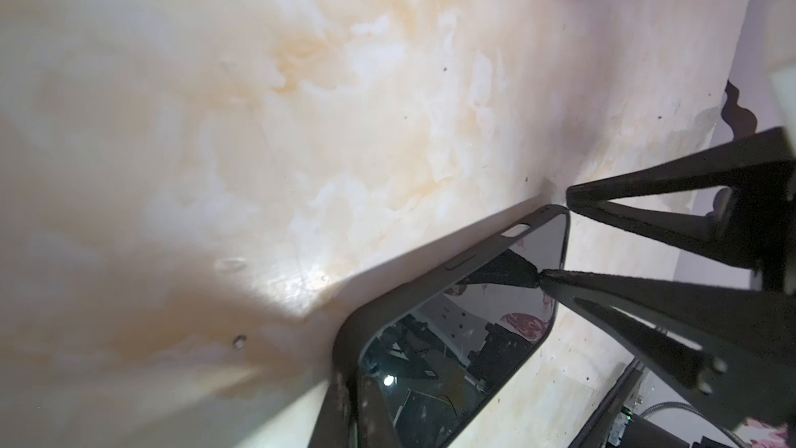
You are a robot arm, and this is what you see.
**Are my finger tips less than 0.02 m off from the black phone case at <417, 287>?**
No

